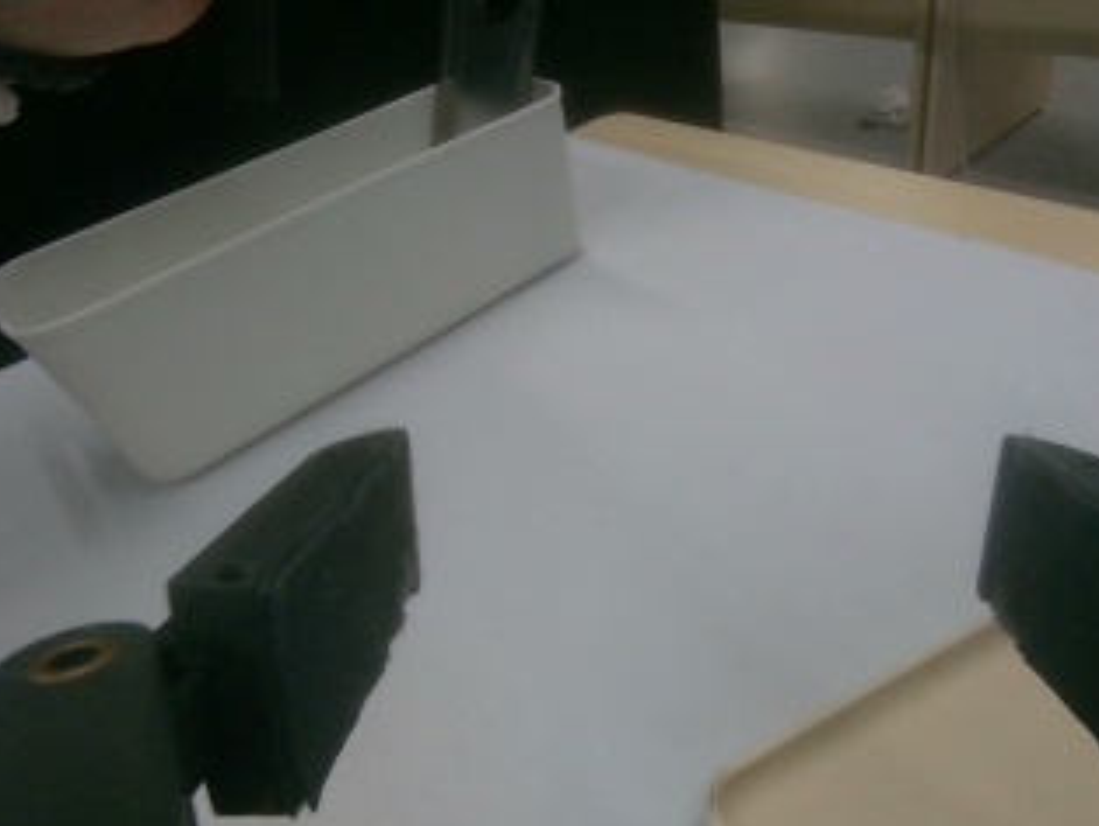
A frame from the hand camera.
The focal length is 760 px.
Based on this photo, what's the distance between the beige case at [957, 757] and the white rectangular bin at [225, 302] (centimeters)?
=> 32 centimeters.
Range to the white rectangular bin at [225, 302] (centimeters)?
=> 33 centimeters.
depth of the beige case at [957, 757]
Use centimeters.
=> 21 centimeters.
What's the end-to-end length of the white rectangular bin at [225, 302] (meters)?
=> 0.26 meters.
